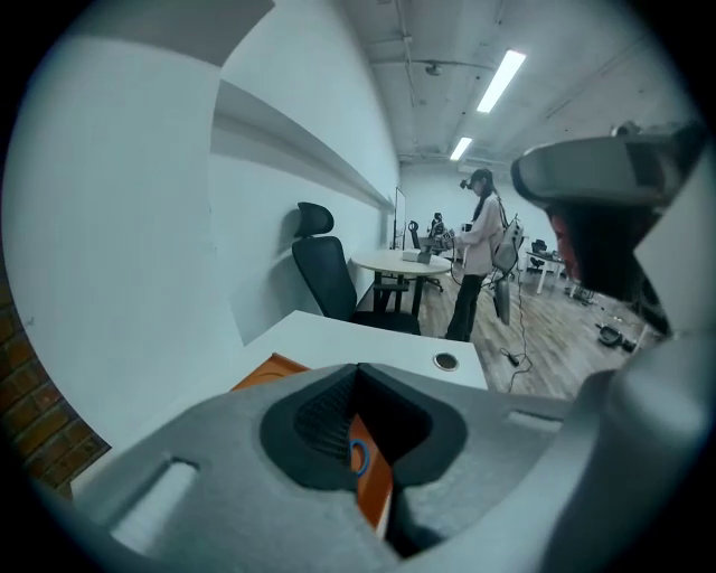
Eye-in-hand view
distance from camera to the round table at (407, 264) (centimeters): 135.7
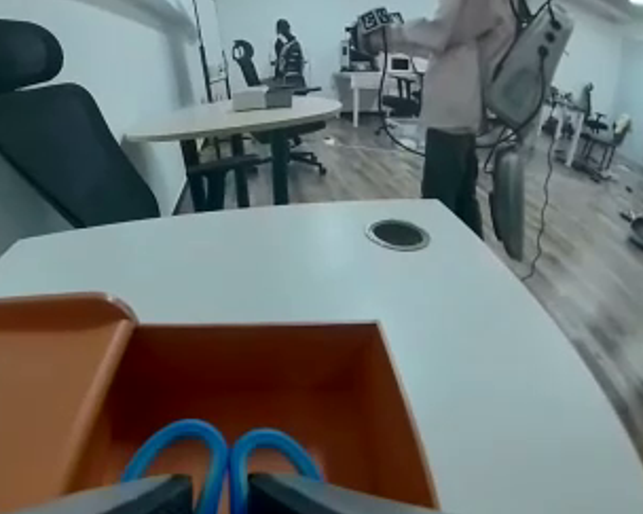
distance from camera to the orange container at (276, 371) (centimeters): 16.4
